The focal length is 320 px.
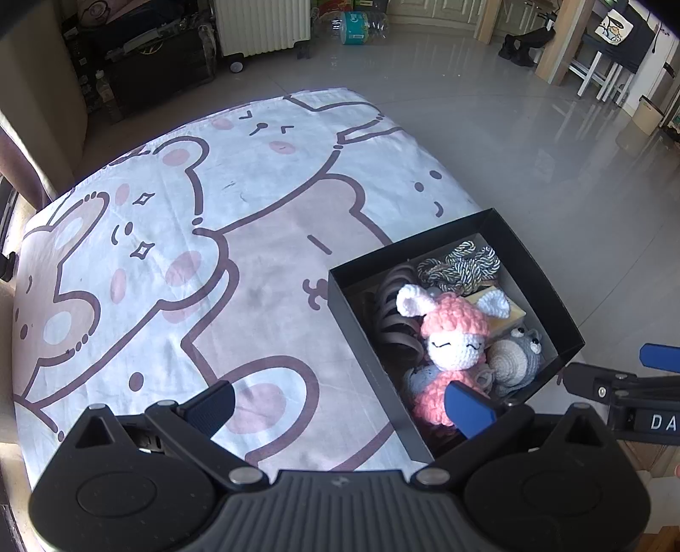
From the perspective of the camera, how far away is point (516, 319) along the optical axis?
0.266 meters

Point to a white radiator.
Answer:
(261, 23)

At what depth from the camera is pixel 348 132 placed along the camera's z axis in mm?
435

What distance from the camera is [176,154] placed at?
40.9 centimetres

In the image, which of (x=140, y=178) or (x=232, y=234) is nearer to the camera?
(x=232, y=234)

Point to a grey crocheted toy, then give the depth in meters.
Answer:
(516,356), 0.246 meters

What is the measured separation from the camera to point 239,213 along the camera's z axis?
14.07 inches

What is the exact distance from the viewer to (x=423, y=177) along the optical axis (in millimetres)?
398

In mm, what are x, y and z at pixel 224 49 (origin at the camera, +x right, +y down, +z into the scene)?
(-404, -924, 782)

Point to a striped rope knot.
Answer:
(460, 265)

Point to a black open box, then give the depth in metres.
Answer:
[535,271], 0.271 metres

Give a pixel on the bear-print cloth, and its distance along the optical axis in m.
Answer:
(169, 263), 0.325 m

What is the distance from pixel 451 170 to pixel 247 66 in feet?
2.934

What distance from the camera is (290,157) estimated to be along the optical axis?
0.404 meters

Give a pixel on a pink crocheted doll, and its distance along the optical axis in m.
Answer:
(452, 339), 0.217 m

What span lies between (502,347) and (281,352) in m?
0.205

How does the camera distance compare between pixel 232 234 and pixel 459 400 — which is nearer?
pixel 459 400

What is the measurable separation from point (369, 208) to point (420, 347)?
20.3cm

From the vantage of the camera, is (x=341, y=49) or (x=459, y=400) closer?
(x=459, y=400)

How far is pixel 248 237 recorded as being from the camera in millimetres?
341

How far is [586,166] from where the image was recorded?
2.462 feet

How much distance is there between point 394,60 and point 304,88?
0.467 m

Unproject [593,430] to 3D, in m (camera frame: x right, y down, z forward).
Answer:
(0.076, 0.036, 0.066)
